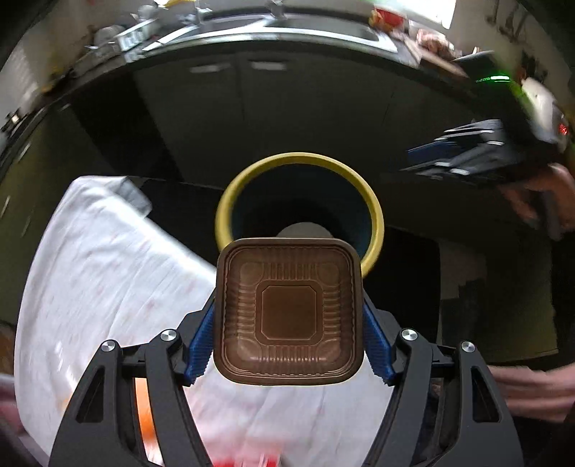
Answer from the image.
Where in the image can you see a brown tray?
(288, 313)
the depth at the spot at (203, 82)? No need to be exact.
469mm
